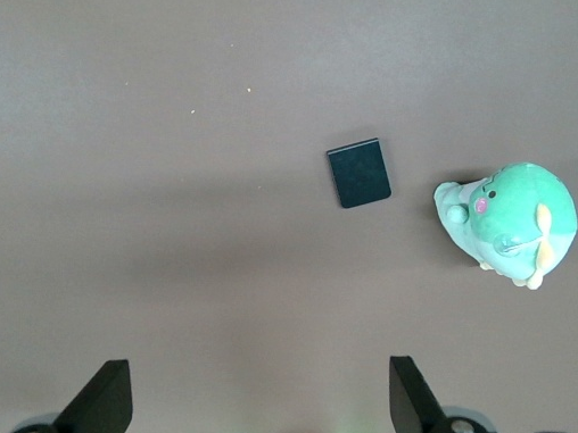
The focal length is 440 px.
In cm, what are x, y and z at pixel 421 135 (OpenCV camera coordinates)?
(17.9, -10.9, 59.1)

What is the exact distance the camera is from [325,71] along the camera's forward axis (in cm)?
58.0

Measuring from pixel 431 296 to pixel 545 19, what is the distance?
0.396 metres

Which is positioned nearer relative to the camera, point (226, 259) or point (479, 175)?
point (479, 175)

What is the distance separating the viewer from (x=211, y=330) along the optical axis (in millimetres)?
679

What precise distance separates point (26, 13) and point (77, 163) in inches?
8.28

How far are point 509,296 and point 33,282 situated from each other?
28.19 inches

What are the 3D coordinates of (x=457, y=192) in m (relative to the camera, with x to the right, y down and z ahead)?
(0.211, -0.030, 0.548)

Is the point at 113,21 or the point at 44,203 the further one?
the point at 44,203

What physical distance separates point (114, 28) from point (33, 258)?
36.3 cm

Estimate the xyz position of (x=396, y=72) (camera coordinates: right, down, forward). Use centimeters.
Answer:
(14.1, -19.0, 57.4)

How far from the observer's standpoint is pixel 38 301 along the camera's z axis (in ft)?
2.253

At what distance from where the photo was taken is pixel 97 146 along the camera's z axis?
0.623 meters

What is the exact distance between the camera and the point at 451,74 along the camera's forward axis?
1.869ft

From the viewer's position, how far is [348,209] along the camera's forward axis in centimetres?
62.2

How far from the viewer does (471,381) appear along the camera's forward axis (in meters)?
0.673

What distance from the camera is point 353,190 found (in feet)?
1.996

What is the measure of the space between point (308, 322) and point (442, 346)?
20.3 centimetres

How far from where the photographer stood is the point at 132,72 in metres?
0.595

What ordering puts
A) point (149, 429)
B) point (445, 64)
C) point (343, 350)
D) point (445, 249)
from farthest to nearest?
point (149, 429)
point (343, 350)
point (445, 249)
point (445, 64)

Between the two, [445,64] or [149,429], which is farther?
[149,429]

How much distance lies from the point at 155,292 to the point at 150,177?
6.93 inches

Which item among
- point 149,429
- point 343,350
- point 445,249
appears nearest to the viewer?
point 445,249
